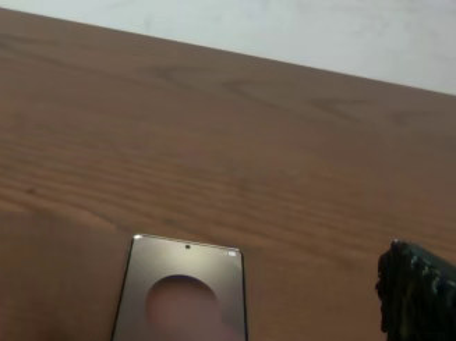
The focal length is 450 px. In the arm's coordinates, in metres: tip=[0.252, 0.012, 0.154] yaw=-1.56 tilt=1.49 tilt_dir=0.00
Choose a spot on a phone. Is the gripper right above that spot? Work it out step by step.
Phone: at (181, 294)
Going straight down, the gripper lands: below the picture
Offset right in the picture ~ 0.031 m
Offset up in the picture ~ 0.116 m
Picture right, in the arm's axes = (cos(yaw), sin(yaw)) = (cos(-1.56), sin(-1.56)) = (0.011, -1.000)
Picture up, in the arm's axes = (-sin(yaw), cos(yaw)) = (1.000, 0.011)
Move = offset right * picture right + offset up * picture up = 0.031 * (0.011, -1.000) + 0.116 * (1.000, 0.011) = (0.116, -0.030) m
New position = tip + move = (0.252, 0.012) + (0.116, -0.030) = (0.368, -0.018) m
Length of the move = sqrt(0.116**2 + (-0.030)**2) = 0.120 m
Lined up (within 0.02 m)? 0.120 >= 0.02, so no
